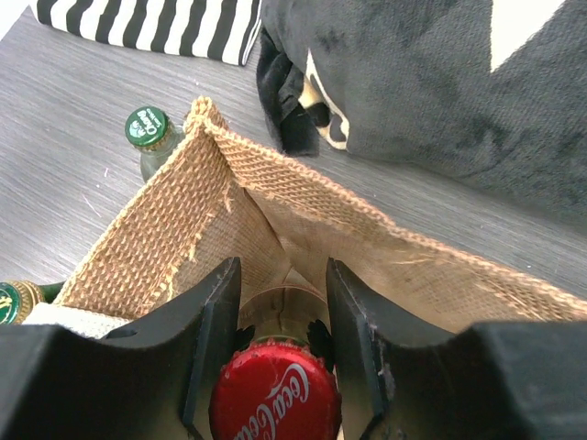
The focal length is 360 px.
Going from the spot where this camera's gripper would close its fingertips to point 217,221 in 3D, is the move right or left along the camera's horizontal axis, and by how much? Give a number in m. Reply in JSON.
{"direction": "left", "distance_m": 0.024}

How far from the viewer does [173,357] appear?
62mm

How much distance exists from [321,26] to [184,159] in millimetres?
182

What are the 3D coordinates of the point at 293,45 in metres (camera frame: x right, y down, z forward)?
(0.004, -0.156, 0.313)

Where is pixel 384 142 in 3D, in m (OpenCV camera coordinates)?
(0.073, -0.062, 0.274)

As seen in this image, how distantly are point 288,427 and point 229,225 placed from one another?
80 mm

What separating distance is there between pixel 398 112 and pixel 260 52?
238 millimetres

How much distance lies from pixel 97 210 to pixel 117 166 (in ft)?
0.176

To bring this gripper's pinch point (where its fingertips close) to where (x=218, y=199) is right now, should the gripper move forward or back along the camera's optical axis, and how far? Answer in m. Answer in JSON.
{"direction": "back", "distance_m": 0.021}

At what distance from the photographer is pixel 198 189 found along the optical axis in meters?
0.118

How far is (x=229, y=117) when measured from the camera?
1.314 feet

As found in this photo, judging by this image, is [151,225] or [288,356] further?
[151,225]

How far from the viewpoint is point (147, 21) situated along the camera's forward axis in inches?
17.20

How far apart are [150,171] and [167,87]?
223mm

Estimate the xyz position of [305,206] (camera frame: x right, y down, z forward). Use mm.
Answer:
(6, -6, 118)

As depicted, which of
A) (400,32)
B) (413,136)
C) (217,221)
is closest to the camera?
(217,221)

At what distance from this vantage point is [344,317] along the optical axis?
10.2 cm

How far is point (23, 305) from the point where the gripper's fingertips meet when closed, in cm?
13.4

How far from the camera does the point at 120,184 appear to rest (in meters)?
0.395

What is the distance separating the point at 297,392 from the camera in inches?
3.26

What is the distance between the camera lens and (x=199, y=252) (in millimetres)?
135

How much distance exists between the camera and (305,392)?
0.082 metres

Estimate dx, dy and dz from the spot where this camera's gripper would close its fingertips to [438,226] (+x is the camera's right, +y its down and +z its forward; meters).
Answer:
(0.147, -0.015, 0.198)

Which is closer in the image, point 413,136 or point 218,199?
point 218,199

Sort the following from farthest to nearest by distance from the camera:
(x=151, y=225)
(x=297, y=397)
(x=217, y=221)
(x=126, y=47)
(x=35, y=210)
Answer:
1. (x=126, y=47)
2. (x=35, y=210)
3. (x=217, y=221)
4. (x=151, y=225)
5. (x=297, y=397)

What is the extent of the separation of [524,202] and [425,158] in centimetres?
8.3

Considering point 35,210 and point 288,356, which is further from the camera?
point 35,210
